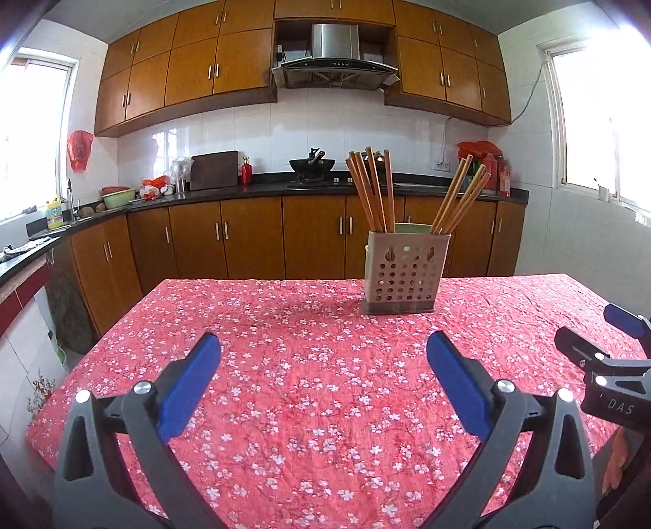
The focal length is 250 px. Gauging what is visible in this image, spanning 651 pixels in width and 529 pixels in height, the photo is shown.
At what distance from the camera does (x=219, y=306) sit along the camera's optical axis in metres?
0.431

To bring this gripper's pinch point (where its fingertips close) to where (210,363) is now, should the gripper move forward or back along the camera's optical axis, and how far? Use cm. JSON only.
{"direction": "back", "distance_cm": 3.3}

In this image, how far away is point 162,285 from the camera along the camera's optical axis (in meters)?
0.500

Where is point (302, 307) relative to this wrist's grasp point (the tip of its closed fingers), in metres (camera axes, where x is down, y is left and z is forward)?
(0.039, 0.040, 0.310)

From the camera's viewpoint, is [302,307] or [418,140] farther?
[418,140]

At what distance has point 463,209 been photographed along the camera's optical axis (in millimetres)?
330

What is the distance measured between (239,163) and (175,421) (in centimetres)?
210.2

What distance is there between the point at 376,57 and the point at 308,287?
221.4cm

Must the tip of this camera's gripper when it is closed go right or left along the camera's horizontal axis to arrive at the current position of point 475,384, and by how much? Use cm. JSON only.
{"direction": "right", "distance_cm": 5.3}

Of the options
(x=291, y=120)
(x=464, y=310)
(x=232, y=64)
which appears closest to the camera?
(x=464, y=310)

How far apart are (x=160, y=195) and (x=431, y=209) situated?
2.112m

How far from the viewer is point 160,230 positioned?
1.410m

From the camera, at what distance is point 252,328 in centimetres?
37.4

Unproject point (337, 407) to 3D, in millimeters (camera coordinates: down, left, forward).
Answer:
(152, -14, 237)

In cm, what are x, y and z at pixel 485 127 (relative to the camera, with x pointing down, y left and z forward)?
(-138.5, -161.7, 184.7)

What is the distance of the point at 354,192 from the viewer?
1.447 metres

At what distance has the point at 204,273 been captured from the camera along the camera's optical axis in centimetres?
154.4

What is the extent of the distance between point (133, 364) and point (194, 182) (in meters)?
1.905

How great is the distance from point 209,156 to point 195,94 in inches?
21.94

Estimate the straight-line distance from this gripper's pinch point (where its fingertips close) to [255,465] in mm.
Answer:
161

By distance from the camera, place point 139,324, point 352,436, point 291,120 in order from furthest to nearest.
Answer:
point 291,120 → point 139,324 → point 352,436

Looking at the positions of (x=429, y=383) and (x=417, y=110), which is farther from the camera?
(x=417, y=110)

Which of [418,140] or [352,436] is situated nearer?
[352,436]

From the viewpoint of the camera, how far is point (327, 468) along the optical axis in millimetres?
167

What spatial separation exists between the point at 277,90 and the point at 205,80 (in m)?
0.612

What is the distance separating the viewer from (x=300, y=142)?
6.019 ft

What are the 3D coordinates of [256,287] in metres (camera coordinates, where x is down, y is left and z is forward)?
(0.046, 0.143, 0.507)
